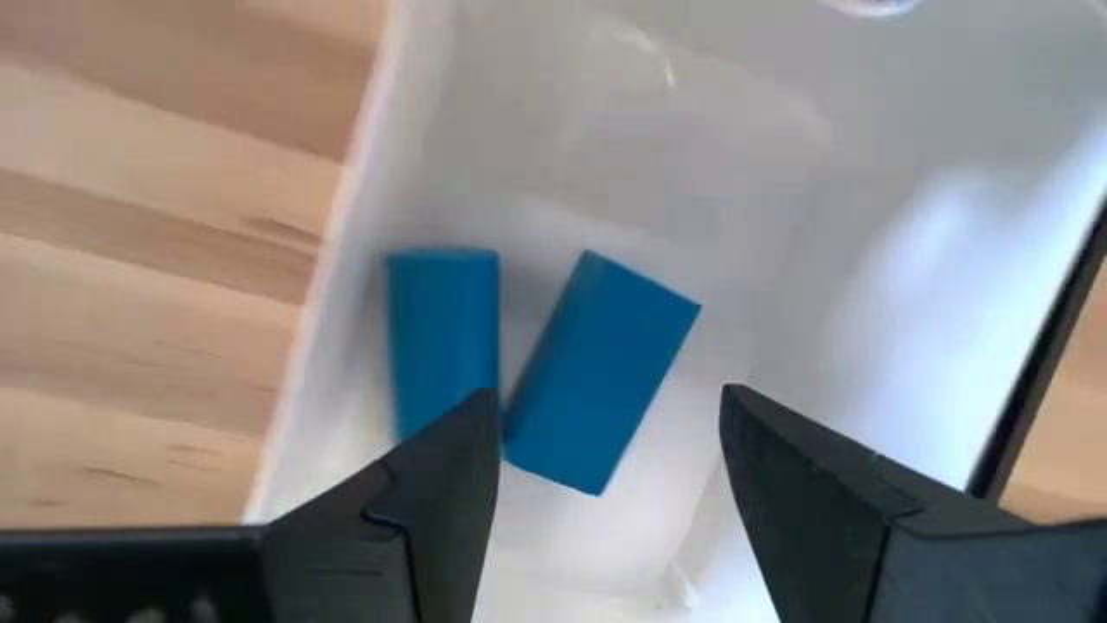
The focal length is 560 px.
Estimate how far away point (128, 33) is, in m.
0.15
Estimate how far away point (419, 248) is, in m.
0.17
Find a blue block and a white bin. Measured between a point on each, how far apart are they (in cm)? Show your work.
Blue block: at (620, 322), depth ≈ 15.2 cm
White bin: at (832, 163), depth ≈ 17.8 cm
Difference in the image plane ≈ 8.7 cm
Depth difference = 17.8 − 15.2 = 2.6 cm
Total distance = √(difference in the image plane² + depth difference²) = √(8.7² + 2.6²) = 9.1 cm
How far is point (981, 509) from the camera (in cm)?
6.0
